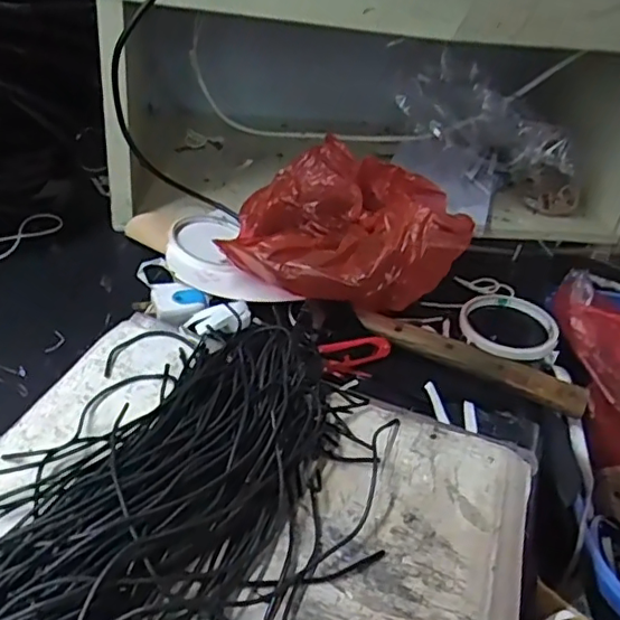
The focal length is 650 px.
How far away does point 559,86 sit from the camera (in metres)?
0.73

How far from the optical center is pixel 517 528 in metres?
0.40

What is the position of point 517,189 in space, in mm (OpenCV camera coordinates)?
(243, -141, 755)

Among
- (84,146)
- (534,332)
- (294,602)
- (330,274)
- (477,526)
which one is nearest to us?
(294,602)

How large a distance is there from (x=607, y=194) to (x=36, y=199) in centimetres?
59.9

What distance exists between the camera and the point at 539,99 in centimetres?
75.1

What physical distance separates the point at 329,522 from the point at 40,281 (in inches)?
13.73

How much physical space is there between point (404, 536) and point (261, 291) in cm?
26.3

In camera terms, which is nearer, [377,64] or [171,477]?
[171,477]

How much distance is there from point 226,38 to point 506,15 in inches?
15.01

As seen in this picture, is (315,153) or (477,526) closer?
(477,526)

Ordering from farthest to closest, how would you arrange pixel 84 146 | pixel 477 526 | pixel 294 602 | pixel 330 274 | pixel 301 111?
pixel 301 111 → pixel 84 146 → pixel 330 274 → pixel 477 526 → pixel 294 602

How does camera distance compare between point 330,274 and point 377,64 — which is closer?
point 330,274

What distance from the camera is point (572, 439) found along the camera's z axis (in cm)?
51.5

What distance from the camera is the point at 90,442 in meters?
0.39

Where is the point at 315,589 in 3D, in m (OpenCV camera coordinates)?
(0.003, 0.147, 0.341)

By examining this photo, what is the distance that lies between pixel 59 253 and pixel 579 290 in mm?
556

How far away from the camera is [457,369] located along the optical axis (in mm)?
518

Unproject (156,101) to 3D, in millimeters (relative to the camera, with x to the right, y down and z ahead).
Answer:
(-215, -291, 902)

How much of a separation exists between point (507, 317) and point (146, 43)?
0.56 meters

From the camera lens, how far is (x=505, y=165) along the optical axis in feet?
2.35

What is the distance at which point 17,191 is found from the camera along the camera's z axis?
22.32 inches

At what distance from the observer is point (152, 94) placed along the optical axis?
89.2 cm
